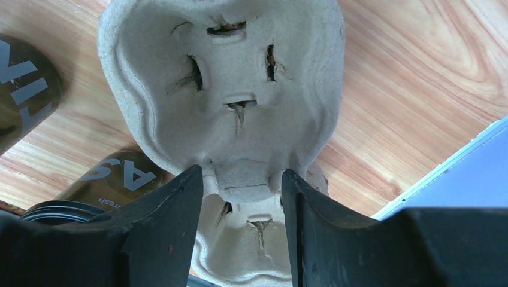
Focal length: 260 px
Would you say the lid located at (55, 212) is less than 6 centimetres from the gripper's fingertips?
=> No.
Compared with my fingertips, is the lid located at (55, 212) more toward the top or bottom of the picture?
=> Bottom.
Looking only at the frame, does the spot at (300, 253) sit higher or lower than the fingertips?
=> Lower.
